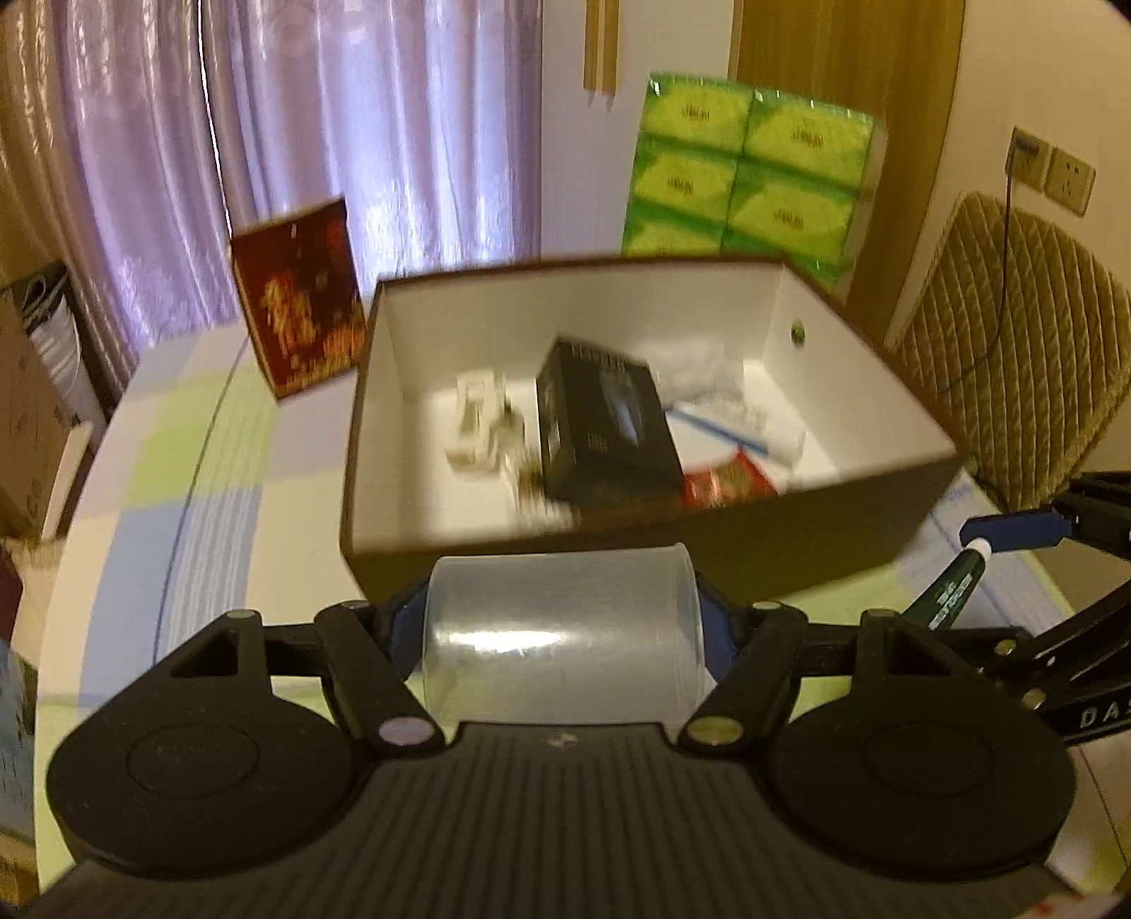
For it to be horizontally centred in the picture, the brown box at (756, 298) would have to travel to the left.
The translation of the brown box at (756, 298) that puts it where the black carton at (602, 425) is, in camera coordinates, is 0.15 m to the left, 0.12 m down and 0.11 m back.
